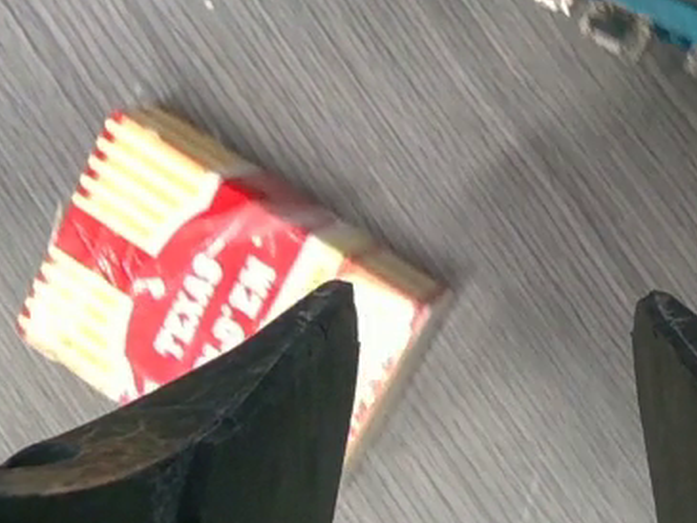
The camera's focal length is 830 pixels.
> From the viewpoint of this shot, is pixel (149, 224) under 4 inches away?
no
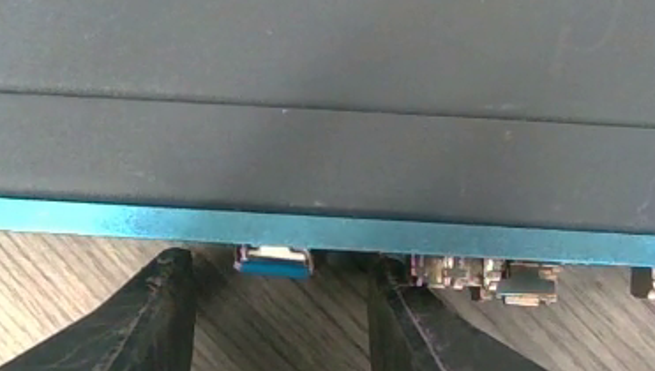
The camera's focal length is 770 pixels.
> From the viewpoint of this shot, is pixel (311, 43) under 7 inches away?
yes
